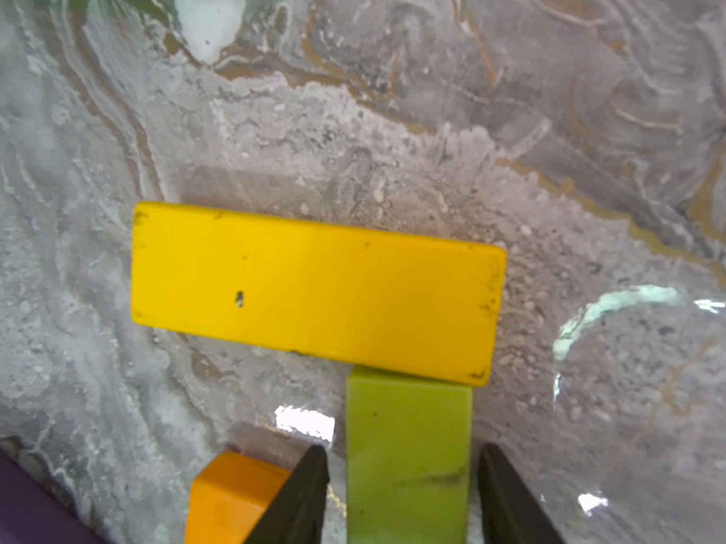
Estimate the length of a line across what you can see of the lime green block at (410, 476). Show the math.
Actual span ≈ 2.9 cm
Opposite edges: (347, 476), (468, 476)
Apparent span = 468 − 347 = 121 px
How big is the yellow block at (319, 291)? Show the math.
Actual span ≈ 9.0 cm
Opposite edges: (132, 265), (496, 317)
Apparent span = √((496 − 132)² + (317 − 265)²) = 368 px
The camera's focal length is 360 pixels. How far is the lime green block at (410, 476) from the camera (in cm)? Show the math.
Distance from the camera = focal length × actual span / apparent span = 360 × 2.9 / 121 = 8.6 cm
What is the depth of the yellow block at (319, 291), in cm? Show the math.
Distance from the camera = focal length × actual span / apparent span = 360 × 9.0 / 368 = 8.8 cm
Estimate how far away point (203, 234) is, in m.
0.086
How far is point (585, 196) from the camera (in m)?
0.087
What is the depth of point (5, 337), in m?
0.117
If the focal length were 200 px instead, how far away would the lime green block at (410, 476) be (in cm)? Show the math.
Distance from the camera = focal length × actual span / apparent span = 200 × 2.9 / 121 = 4.8 cm
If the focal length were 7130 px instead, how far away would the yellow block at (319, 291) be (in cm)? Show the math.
Distance from the camera = focal length × actual span / apparent span = 7130 × 9.0 / 368 = 174.4 cm
